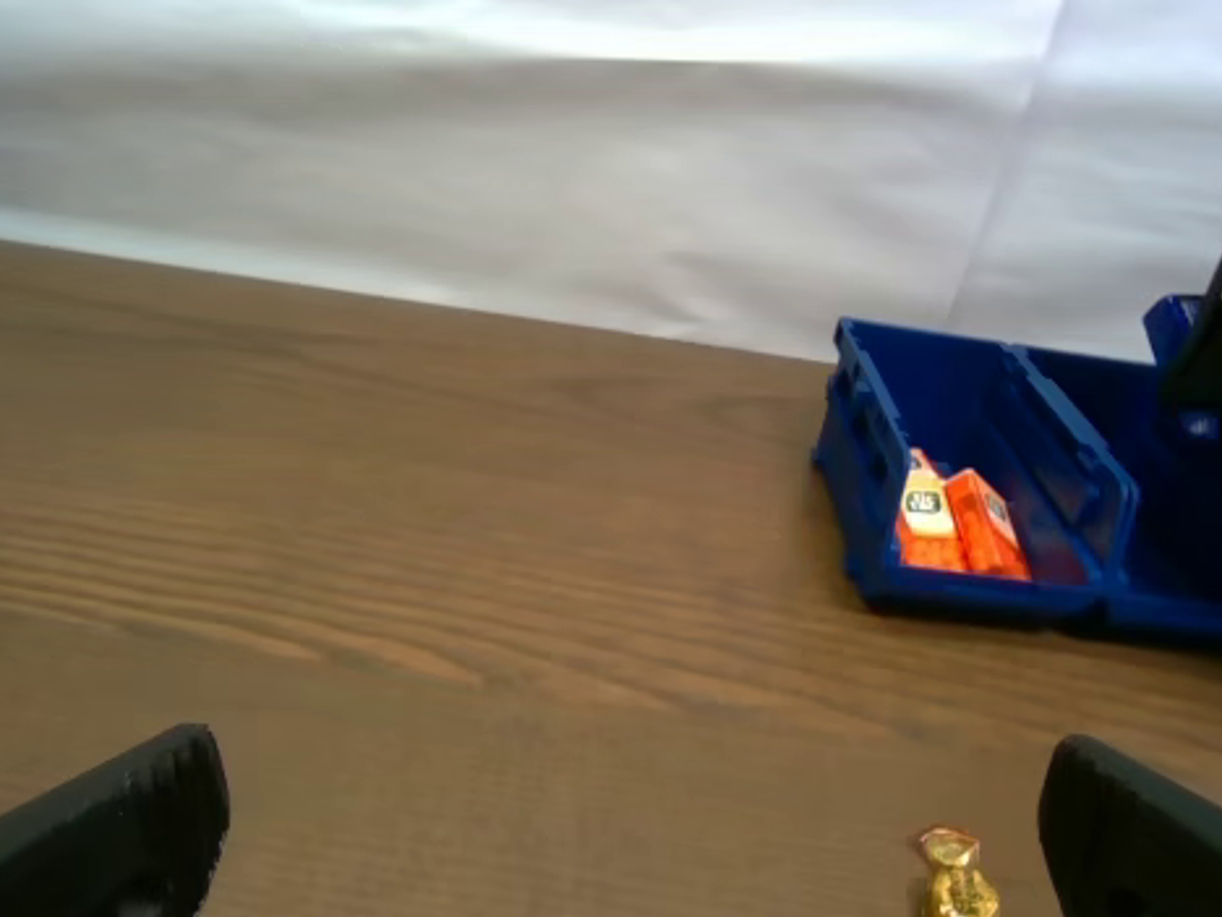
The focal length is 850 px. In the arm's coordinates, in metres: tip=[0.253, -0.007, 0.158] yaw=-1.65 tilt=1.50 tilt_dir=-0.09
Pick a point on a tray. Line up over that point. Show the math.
Tray: at (977, 589)
Going straight down, the gripper lands: below the image
Gap right in the image ≈ 0.161 m
Gap up in the image ≈ 0.233 m
Image right, in the arm's axes = (cos(yaw), sin(yaw)) = (cos(-1.65), sin(-1.65)) = (-0.079, -0.997)
Image up, in the arm's axes = (-sin(yaw), cos(yaw)) = (0.997, -0.079)
Move = gap right · image right + gap up · image up = 0.161 · (-0.079, -0.997) + 0.233 · (0.997, -0.079) = (0.220, -0.179) m
Goal = tip + move = (0.253, -0.007) + (0.220, -0.179) = (0.473, -0.186) m
Distance to move = √(0.220² + (-0.179)²) = 0.284 m
Lined up already (within 0.02 m)? 0.284 ≥ 0.02, so no
